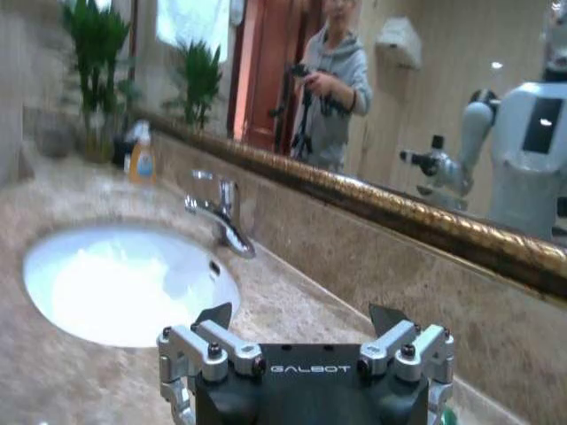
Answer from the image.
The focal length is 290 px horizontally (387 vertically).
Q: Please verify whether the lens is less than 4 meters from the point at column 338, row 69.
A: yep
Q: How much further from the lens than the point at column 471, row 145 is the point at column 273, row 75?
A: 1.18 meters
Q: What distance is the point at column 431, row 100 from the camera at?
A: 2.63 meters
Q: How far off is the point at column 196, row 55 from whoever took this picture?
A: 1.29 meters
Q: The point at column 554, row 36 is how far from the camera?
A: 0.91 meters
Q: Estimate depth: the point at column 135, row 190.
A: 0.94 meters
